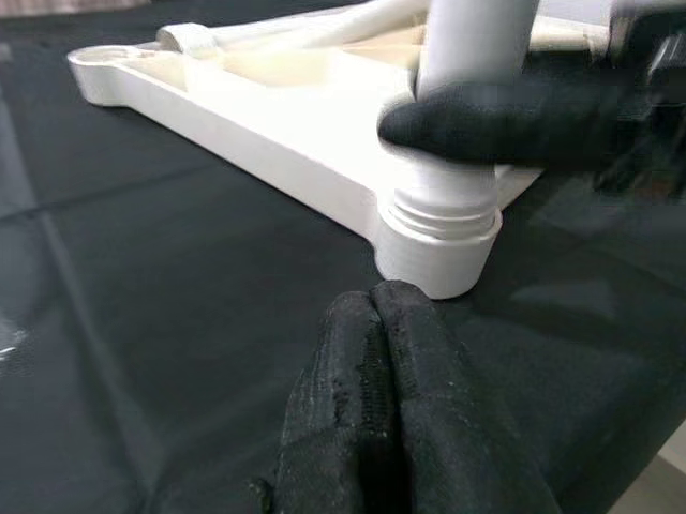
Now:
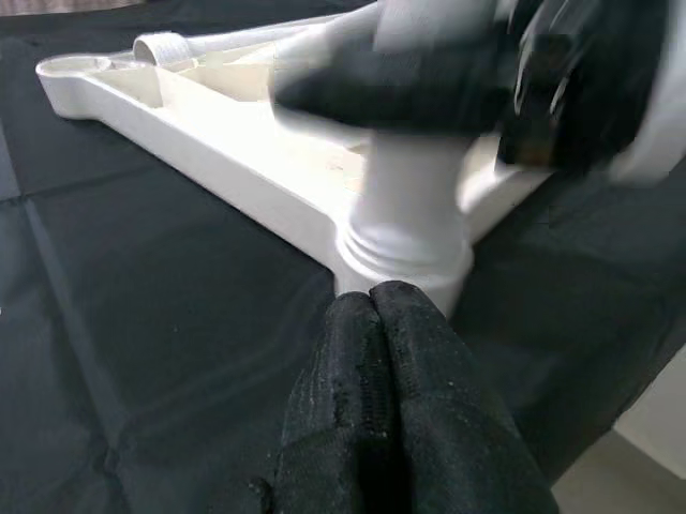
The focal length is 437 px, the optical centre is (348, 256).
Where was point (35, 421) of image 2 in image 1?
[64, 463]
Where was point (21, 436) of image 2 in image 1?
[50, 481]
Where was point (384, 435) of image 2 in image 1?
on the gripper
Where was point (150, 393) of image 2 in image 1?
[187, 430]
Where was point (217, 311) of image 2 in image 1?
[252, 335]
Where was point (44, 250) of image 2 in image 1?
[64, 266]
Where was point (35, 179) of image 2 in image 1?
[52, 188]
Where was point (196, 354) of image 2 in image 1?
[233, 385]
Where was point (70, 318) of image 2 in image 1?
[95, 343]
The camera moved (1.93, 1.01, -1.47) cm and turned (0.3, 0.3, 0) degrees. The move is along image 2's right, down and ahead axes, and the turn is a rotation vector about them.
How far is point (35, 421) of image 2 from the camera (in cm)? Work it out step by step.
In image 1: (64, 463)
Lens distortion: small
Corrected for the turn = (64, 463) rotated by (-0.3, -0.3, 0) degrees = (60, 467)
Parallax in y = 467 - 421 = 46 px
Pixels from centre = 467 - 256 = 211 px
Depth = (focal length * move down - pixels from centre * move ahead) / parallax = (437 * 1.01 - 211 * (-1.47)) / 46 = (441.37 - (-310.17)) / 46 = 751.54 / 46 = 16.3 cm
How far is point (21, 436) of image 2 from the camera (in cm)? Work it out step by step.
In image 1: (50, 481)
Lens distortion: small
Corrected for the turn = (50, 481) rotated by (-0.3, -0.3, 0) degrees = (46, 485)
Parallax in y = 485 - 436 = 49 px
Pixels from centre = 485 - 256 = 229 px
Depth = (focal length * move down - pixels from centre * move ahead) / parallax = (437 * 1.01 - 229 * (-1.47)) / 49 = (441.37 - (-336.63)) / 49 = 778 / 49 = 15.9 cm
